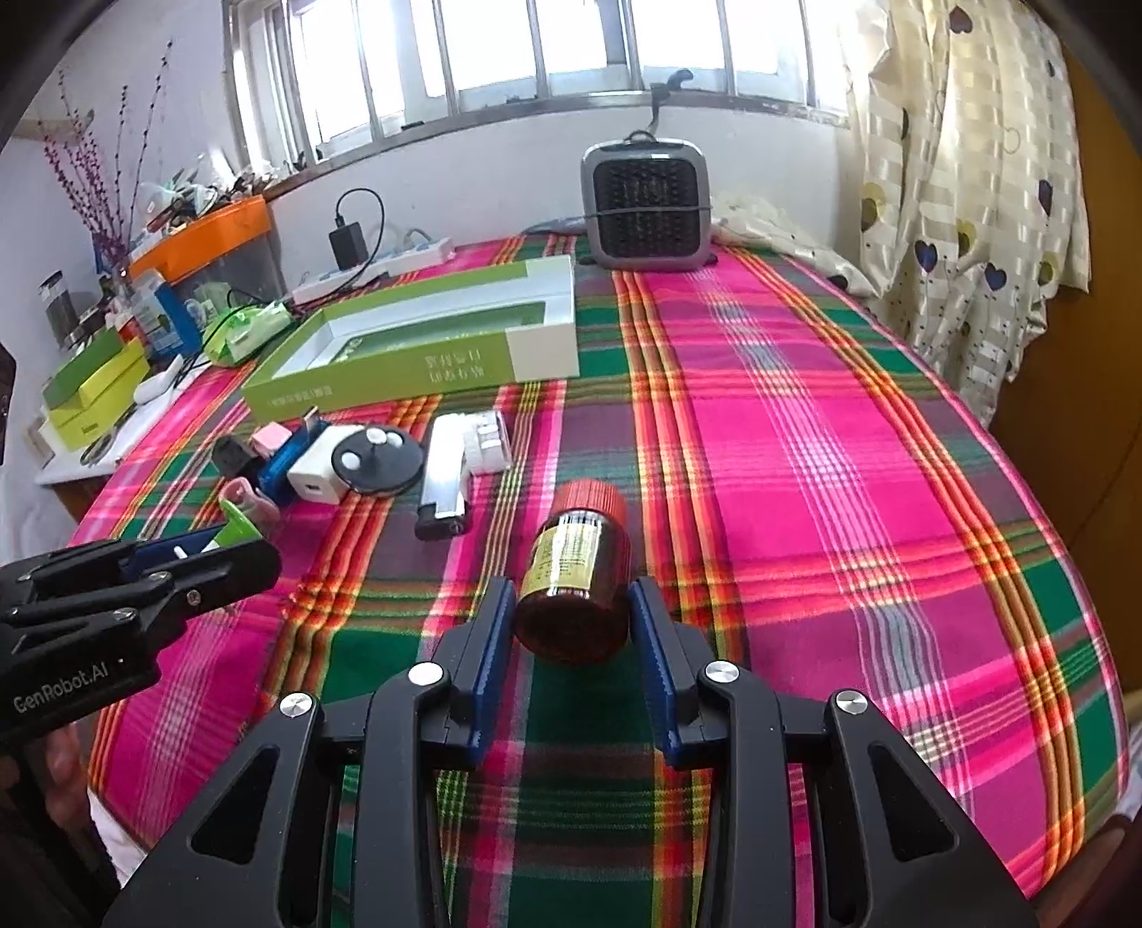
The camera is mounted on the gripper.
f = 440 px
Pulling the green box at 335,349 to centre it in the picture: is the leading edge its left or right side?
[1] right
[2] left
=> 1
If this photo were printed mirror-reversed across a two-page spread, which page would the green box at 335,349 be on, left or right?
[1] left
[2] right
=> 2
